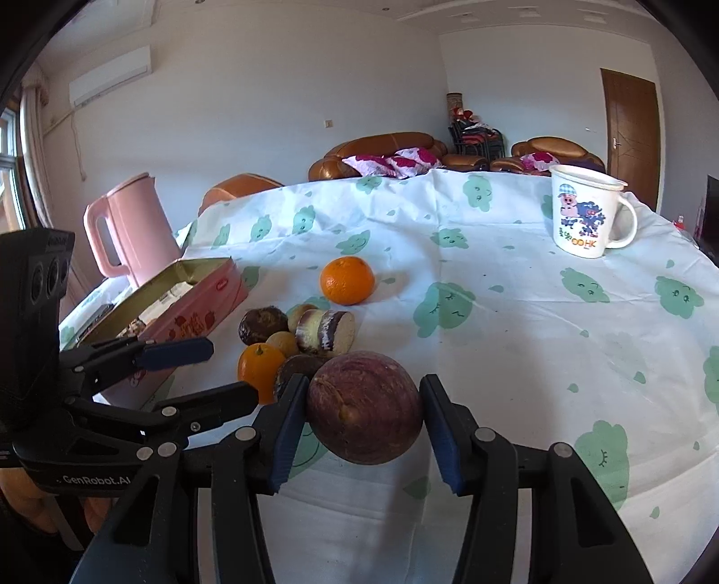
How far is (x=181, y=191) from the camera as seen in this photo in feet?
6.131

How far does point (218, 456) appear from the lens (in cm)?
6.3

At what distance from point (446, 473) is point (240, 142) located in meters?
2.793

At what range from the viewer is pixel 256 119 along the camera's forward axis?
2030mm

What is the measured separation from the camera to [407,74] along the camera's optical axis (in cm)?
282.8

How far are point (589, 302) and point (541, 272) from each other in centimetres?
6.2

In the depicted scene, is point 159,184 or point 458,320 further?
point 159,184

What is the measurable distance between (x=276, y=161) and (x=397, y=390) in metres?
2.846

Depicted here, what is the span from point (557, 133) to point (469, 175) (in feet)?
13.334

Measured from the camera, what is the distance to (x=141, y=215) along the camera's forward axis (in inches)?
15.16

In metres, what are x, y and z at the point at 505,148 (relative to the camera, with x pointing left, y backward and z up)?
(-2.204, -3.328, 2.491)

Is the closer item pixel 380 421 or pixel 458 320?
pixel 380 421

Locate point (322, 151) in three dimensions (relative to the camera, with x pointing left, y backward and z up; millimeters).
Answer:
(436, -2621, 1720)

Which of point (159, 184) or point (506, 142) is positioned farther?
point (506, 142)

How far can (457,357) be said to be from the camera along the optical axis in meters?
0.168

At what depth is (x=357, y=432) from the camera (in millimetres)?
91

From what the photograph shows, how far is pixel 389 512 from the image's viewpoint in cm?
10.1

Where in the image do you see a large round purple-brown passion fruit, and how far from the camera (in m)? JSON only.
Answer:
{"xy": [365, 406], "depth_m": 0.092}
